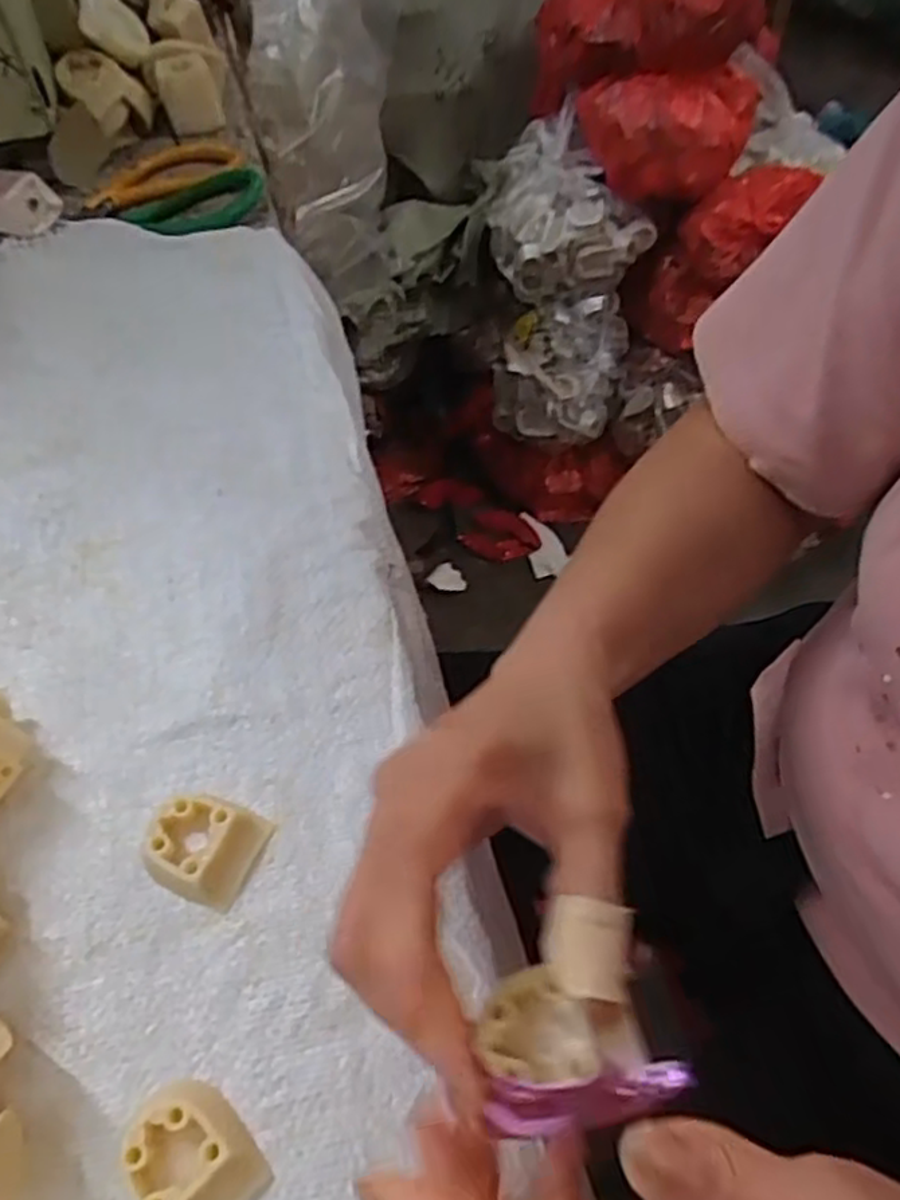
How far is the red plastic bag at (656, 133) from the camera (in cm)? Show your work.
Opposite edges: (576, 114), (755, 114)
Real size: about 23.3 cm
Size in the image = 755 - 576 = 179 px
Focal length: about 880 px
Distance = focal length * real size / size in the image = 880 * 23.3 / 179 = 114.5 cm
